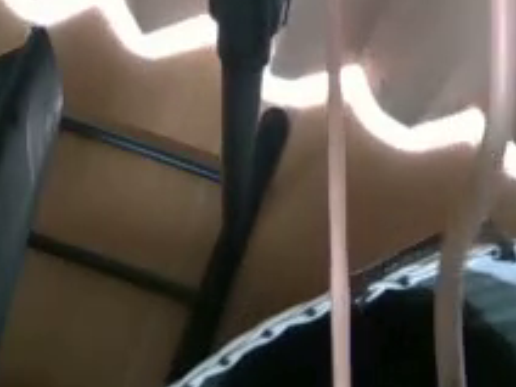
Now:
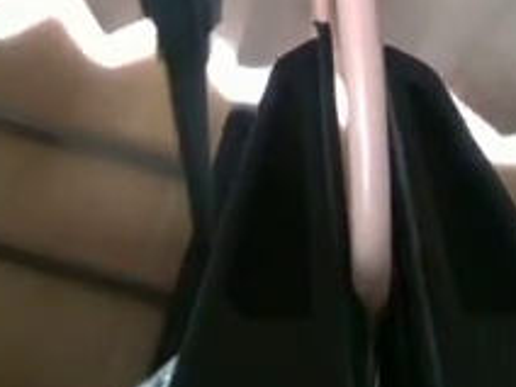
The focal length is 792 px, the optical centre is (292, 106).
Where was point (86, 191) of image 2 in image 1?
[118, 185]
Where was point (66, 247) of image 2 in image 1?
[96, 239]
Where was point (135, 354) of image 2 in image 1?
[157, 355]
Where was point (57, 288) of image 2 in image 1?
[84, 280]
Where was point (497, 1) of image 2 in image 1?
out of view
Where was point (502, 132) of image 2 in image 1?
out of view
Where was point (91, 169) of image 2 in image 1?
[124, 164]
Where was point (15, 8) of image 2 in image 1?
out of view
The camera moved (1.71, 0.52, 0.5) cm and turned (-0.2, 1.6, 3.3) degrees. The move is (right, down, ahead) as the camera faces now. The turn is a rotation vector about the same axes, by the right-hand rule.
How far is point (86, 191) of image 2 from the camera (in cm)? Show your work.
In image 1: (118, 185)
Lens distortion: small
With the camera's turn undone = (118, 185) rotated by (0.2, -1.6, -3.3) degrees = (100, 193)
Parallax in x = 100 - 86 = 14 px
Pixels from centre = 100 - 292 = -192 px
Depth = (focal length · move right - pixels from centre · move ahead) / parallax = (792 · 1.71 - (-192) · 0.5) / 14 = (1354.32 - (-96)) / 14 = 1450.32 / 14 = 103.6 cm
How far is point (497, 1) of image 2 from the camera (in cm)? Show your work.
In image 1: out of view, so can't triangulate
Estimated depth ≈ 77.6 cm
